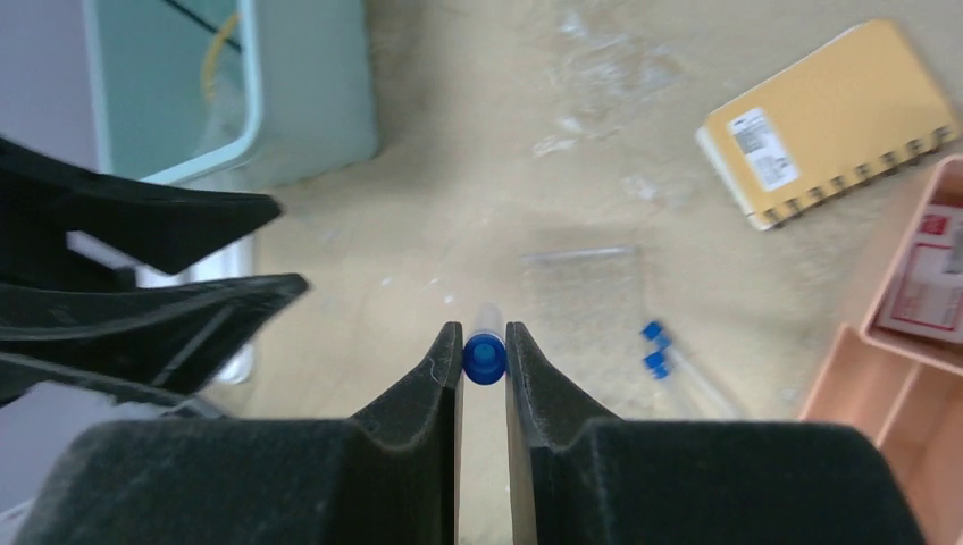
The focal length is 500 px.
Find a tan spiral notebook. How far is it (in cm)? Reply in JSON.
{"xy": [844, 118], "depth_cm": 27.7}
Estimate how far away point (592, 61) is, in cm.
35.8
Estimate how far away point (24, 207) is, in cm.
21.0
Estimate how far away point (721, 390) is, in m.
0.33
